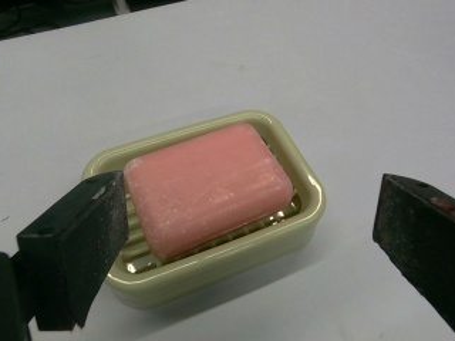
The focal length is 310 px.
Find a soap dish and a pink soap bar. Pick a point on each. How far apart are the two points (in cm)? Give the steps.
Soap dish: at (148, 282), depth ~ 14.0 cm
Pink soap bar: at (211, 183), depth ~ 15.3 cm
Gap across the image ~ 5.2 cm
Depth gap = 15.3 - 14.0 = 1.3 cm
Total distance = sqrt(gap across the image**2 + depth gap**2) = sqrt(5.2**2 + 1.3**2) = 5.4 cm
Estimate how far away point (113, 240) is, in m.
0.08
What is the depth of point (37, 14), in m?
1.49
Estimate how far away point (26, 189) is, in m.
0.20
